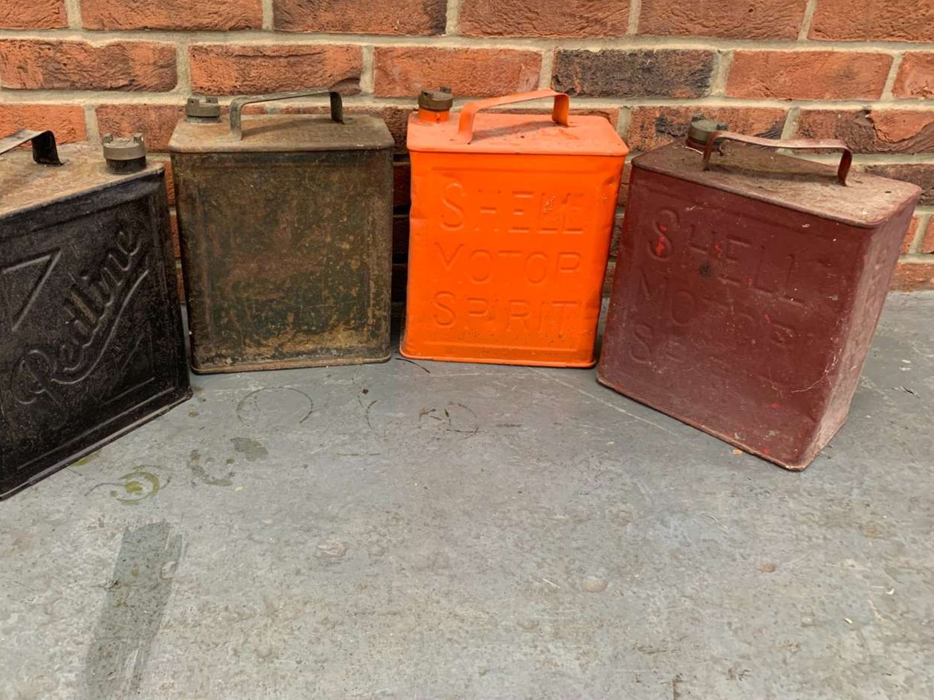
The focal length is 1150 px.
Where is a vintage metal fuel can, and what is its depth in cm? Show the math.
Pixel: (32, 302)
Edge pixels: (32, 133), (32, 481)
Apparent size = 481 - 133 = 348 px
Real size ~ 32.5 cm
Distance = focal length * real size / apparent size = 1150 * 32.5 / 348 = 107.4 cm
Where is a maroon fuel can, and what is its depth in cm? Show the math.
Pixel: (751, 287)
Edge pixels: (721, 437), (780, 140)
Apparent size = sqrt((780 - 721)**2 + (437 - 140)**2) = 303 px
Real size ~ 29.5 cm
Distance = focal length * real size / apparent size = 1150 * 29.5 / 303 = 112.0 cm
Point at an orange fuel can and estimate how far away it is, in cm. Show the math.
Pixel: (509, 230)
Edge pixels: (498, 362), (519, 94)
Apparent size = sqrt((519 - 498)**2 + (362 - 94)**2) = 269 px
Real size ~ 28.9 cm
Distance = focal length * real size / apparent size = 1150 * 28.9 / 269 = 123.6 cm
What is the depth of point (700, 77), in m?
1.316
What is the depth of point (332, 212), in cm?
120.6
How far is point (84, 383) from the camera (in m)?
1.119
